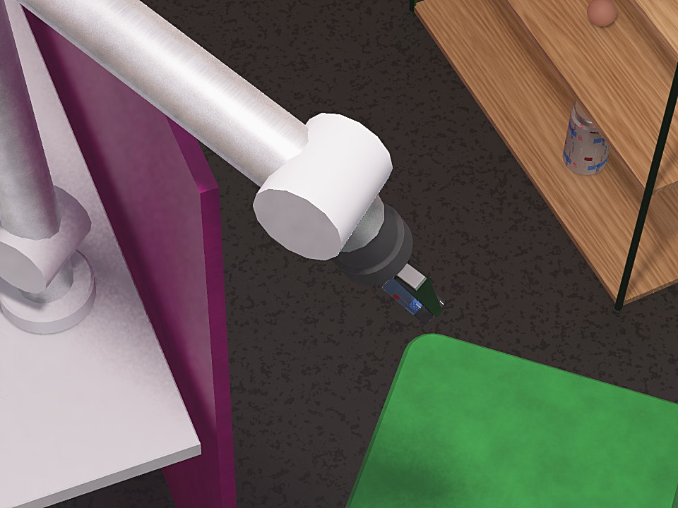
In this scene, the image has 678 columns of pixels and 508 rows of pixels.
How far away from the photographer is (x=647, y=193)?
2.889 meters

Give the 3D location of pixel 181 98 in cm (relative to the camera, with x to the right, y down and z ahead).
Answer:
(-14.9, -14.7, 174.8)

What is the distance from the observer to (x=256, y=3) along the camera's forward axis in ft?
11.652

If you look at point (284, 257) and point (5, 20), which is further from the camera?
point (284, 257)

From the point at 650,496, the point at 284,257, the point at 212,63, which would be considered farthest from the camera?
the point at 284,257

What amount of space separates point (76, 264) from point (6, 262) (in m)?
0.136

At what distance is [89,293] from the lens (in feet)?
7.754

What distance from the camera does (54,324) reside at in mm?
2348

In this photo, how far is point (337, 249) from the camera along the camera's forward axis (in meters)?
1.721

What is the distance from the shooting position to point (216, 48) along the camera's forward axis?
348.5cm

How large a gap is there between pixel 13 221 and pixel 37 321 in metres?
0.176

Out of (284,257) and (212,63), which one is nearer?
(212,63)

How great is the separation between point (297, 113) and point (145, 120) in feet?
4.471

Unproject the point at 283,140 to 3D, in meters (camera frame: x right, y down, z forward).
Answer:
(-0.052, -0.106, 1.726)

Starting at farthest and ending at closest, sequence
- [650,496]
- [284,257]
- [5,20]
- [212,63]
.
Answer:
[284,257]
[650,496]
[5,20]
[212,63]

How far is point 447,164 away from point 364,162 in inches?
63.87

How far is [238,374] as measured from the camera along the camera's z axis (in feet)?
10.090

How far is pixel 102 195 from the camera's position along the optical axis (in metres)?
2.614

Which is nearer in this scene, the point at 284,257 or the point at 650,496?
the point at 650,496

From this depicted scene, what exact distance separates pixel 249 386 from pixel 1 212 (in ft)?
3.037

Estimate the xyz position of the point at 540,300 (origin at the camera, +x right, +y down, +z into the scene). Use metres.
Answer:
(0.346, 0.080, 3.171)

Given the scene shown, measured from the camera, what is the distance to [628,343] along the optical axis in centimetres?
312.5

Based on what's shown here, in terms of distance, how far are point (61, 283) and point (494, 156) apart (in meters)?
1.216
